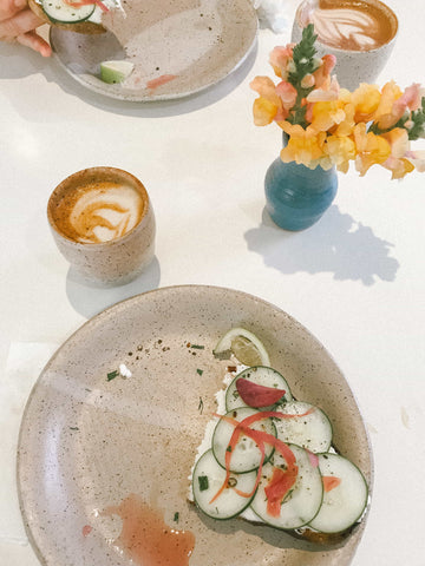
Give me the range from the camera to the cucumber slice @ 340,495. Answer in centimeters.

Estimated at 46.5 centimeters.

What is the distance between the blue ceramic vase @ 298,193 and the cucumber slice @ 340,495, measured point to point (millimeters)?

Just about 220 millimeters.

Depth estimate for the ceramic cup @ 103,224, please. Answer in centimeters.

It's 53.3 centimeters away.

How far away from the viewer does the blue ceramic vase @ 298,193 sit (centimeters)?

Roughly 55.4 centimeters from the viewpoint.

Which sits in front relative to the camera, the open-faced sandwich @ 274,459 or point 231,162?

The open-faced sandwich @ 274,459 is nearer.

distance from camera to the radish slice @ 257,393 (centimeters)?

49.7 centimeters from the camera.

